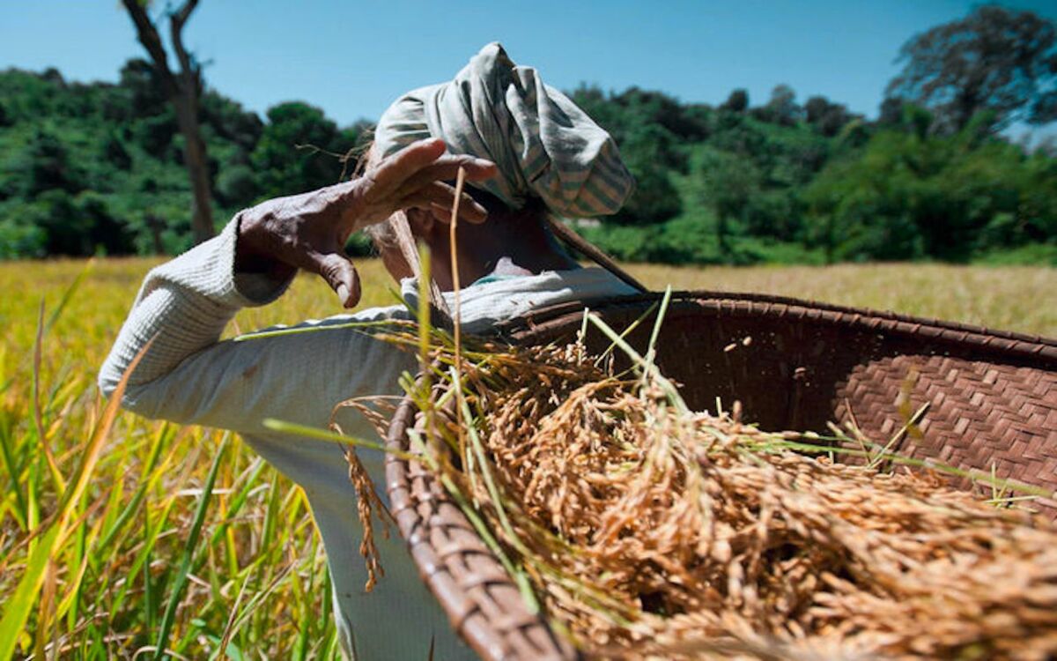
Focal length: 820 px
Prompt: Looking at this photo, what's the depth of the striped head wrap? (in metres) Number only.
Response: 0.840

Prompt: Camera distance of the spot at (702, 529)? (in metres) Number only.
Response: 0.482

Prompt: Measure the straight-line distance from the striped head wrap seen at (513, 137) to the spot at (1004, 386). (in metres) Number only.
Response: 0.560

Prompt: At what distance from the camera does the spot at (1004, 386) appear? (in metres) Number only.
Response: 0.836

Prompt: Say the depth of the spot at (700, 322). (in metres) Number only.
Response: 0.904

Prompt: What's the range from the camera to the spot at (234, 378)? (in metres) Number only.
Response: 0.760

